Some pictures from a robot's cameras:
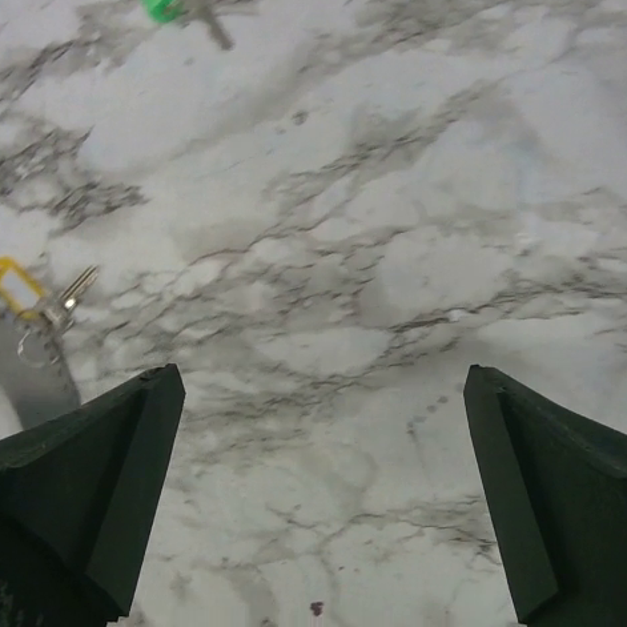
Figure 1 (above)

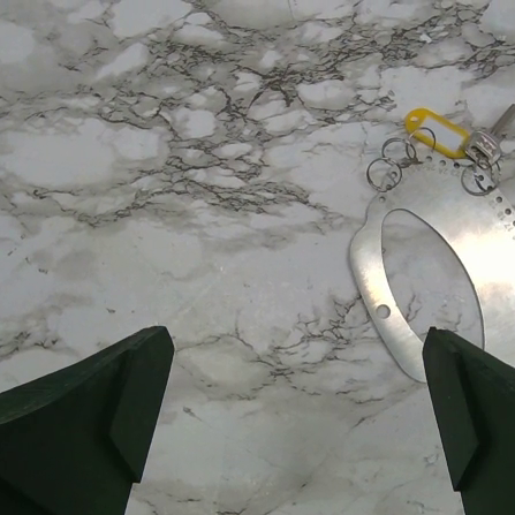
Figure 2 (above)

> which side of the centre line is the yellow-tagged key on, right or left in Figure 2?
Right
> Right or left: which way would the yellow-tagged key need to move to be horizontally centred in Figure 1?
Right
